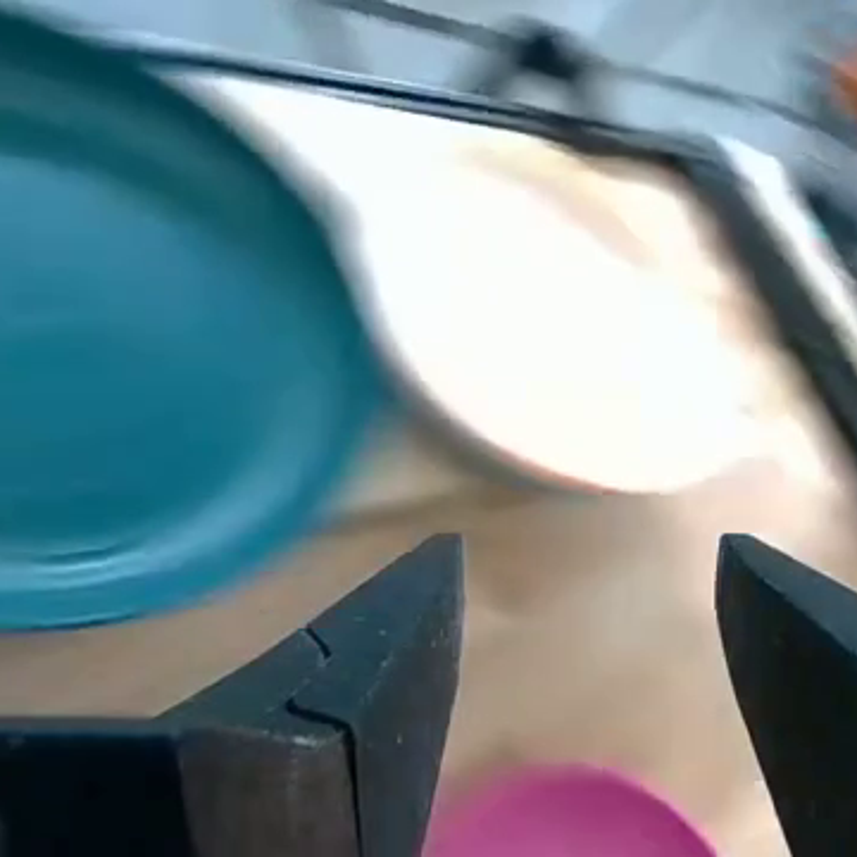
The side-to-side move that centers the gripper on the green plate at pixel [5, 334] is 174 millimetres left.
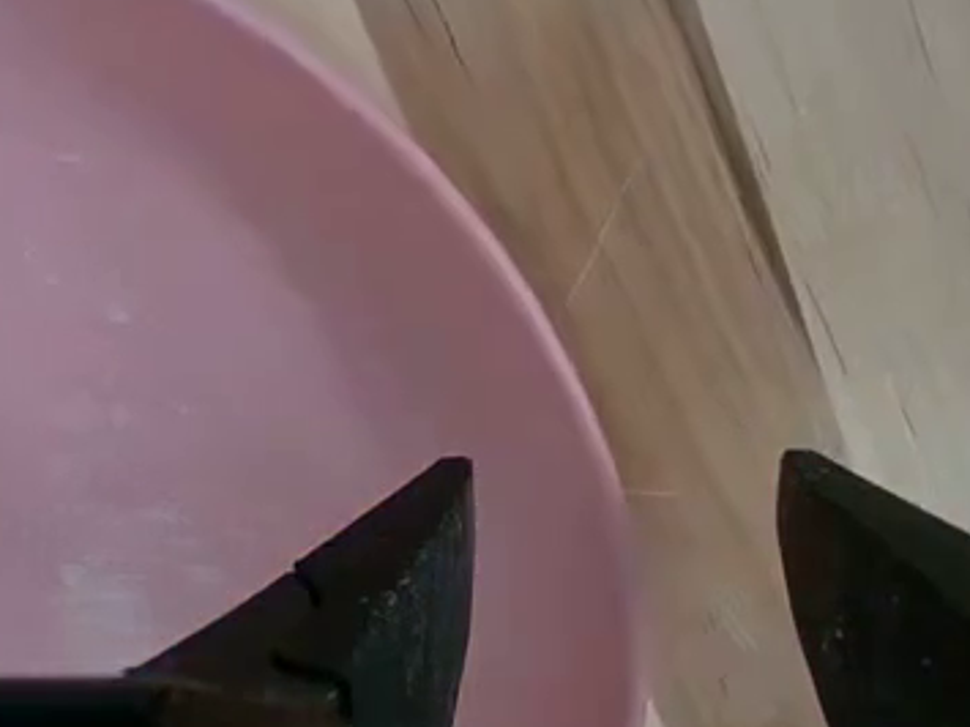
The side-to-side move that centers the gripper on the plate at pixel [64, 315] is 88 millimetres left.
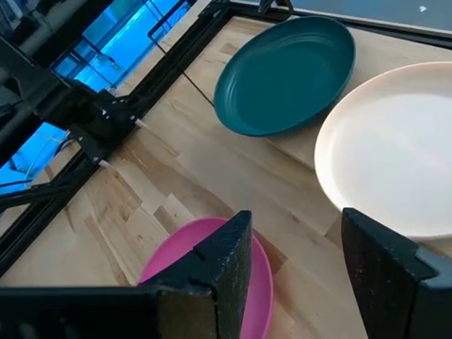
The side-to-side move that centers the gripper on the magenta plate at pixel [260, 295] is 21 millimetres left.
